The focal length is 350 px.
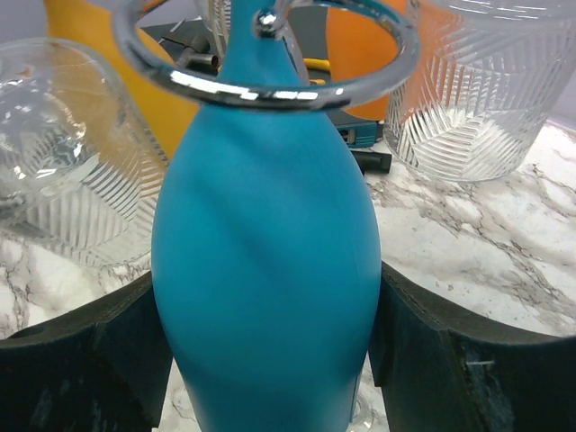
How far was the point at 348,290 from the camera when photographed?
0.085 m

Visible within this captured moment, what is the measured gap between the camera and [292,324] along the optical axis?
82 millimetres

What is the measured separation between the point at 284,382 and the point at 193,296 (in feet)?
0.106

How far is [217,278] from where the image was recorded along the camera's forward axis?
3.14 inches

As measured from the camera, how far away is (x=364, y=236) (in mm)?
88

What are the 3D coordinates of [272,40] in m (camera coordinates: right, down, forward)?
(-0.004, -0.037, 0.073)

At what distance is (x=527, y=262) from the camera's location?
373 mm

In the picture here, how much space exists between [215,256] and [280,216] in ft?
0.056

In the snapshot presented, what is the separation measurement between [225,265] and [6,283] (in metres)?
0.481

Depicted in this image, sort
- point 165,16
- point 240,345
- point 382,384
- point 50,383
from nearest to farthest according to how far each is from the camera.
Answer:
1. point 50,383
2. point 240,345
3. point 382,384
4. point 165,16

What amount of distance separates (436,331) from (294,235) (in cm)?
3.6

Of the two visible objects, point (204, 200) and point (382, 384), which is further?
point (382, 384)

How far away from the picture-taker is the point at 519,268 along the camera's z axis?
37.0 centimetres

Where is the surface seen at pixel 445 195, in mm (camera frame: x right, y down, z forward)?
(187, -28, 426)

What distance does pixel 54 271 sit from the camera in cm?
42.5

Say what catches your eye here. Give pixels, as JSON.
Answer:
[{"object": "rack ring", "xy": [270, 91]}]

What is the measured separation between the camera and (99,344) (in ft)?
0.261
